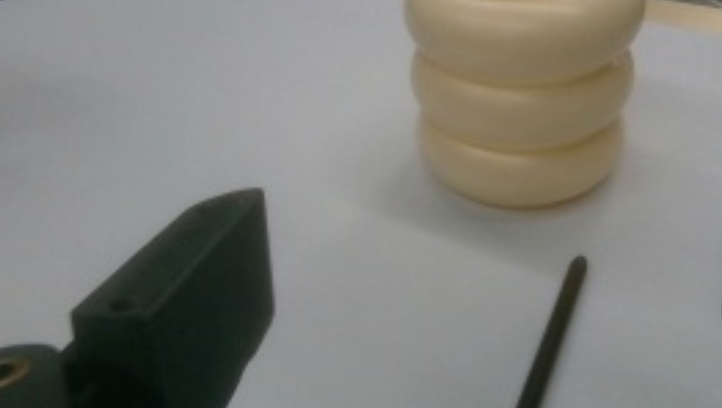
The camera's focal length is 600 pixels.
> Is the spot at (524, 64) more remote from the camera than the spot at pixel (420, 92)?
no
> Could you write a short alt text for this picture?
A cream-coloured object with rounded, bulging sides stands on a pale surface beyond two dark gripper parts.
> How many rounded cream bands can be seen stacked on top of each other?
Three bands
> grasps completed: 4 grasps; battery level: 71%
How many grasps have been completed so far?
4 grasps have been completed so far.
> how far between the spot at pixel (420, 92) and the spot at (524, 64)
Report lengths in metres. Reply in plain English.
The distance is about 0.060 m.
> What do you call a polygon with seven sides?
A polygon with seven sides is called a heptagon.
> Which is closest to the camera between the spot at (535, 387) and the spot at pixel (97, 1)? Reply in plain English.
The spot at (535, 387) is nearer the lens.
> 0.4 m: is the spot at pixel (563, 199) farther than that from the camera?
no
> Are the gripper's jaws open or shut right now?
The gripper looks open, with a wide gap between its two dark fingers.
